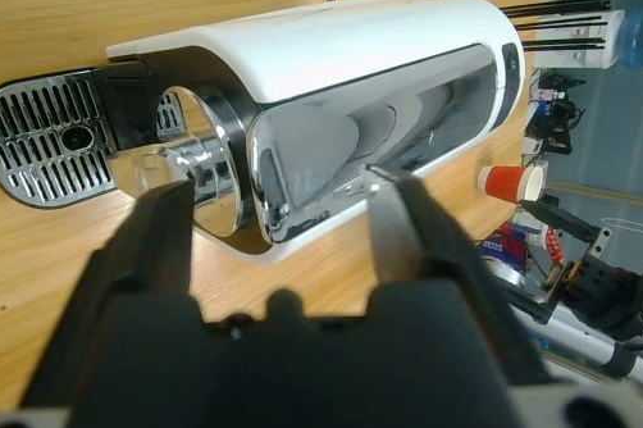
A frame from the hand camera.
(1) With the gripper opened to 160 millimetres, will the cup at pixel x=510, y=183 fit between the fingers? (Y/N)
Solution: Y
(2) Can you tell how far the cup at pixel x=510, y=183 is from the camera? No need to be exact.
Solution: approximately 70 centimetres
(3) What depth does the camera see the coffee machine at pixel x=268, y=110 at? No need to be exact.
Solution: approximately 13 centimetres
